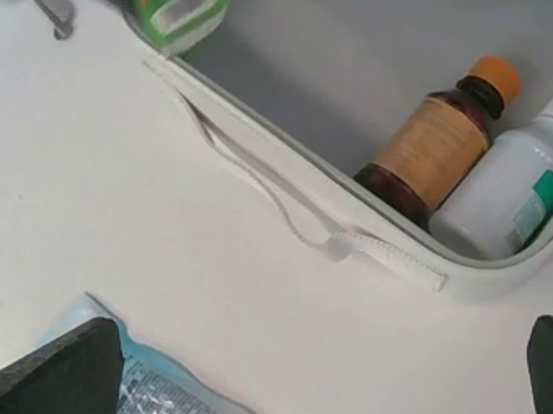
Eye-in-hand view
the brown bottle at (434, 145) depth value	0.353 m
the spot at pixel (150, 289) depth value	0.400 m
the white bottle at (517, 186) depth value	0.339 m
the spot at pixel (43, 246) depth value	0.417 m
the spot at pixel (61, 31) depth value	0.460 m
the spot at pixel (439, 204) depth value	0.357 m
